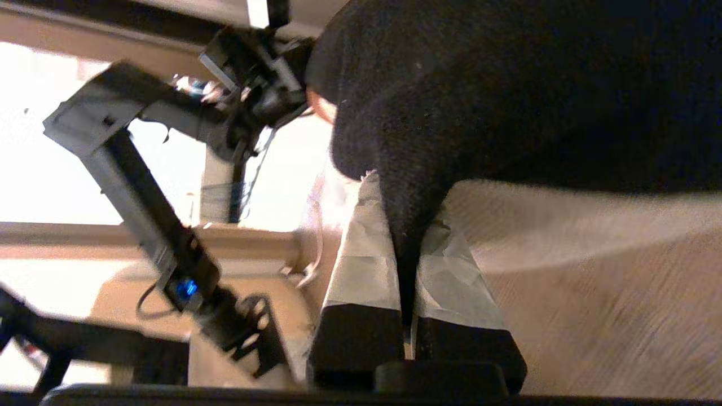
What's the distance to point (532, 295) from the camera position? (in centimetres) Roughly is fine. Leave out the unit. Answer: 58
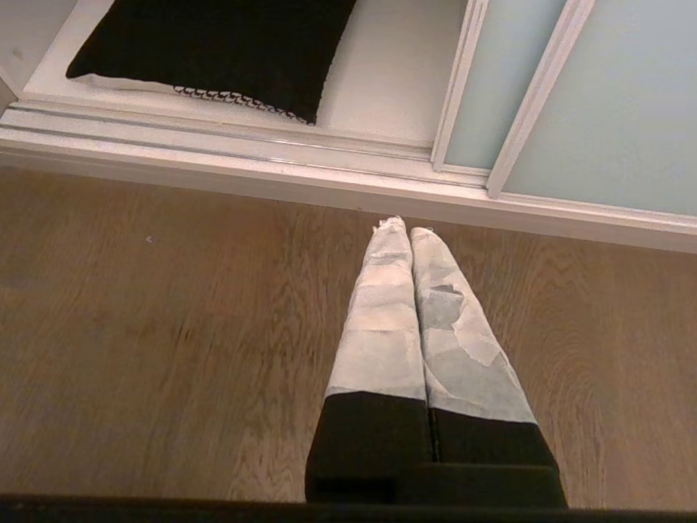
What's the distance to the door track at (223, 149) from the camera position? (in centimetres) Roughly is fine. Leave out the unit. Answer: 79
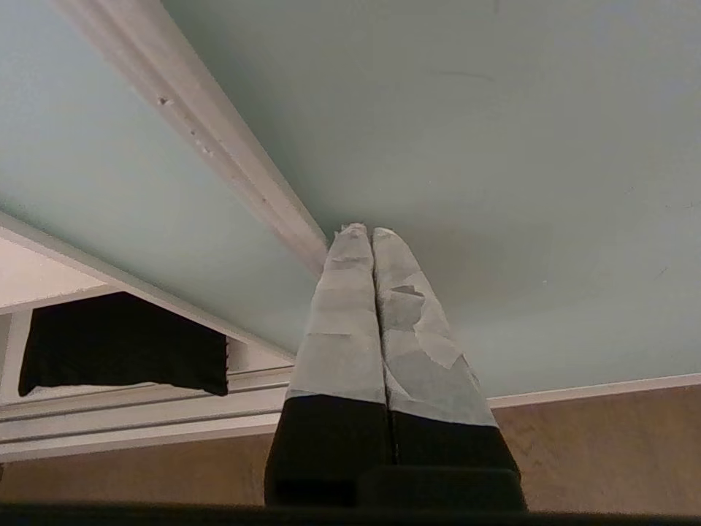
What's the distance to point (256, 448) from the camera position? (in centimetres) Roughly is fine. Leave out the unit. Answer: 84
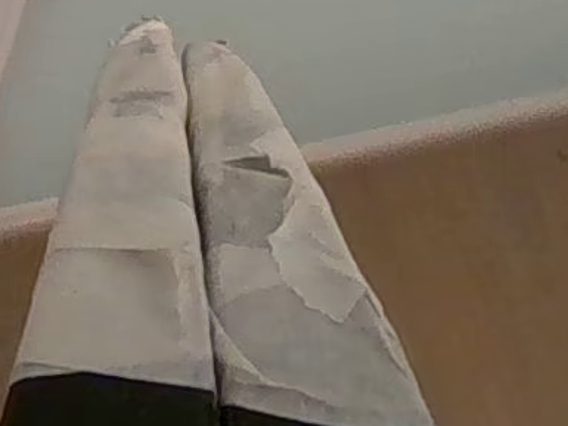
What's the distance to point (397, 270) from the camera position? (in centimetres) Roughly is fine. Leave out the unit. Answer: 112
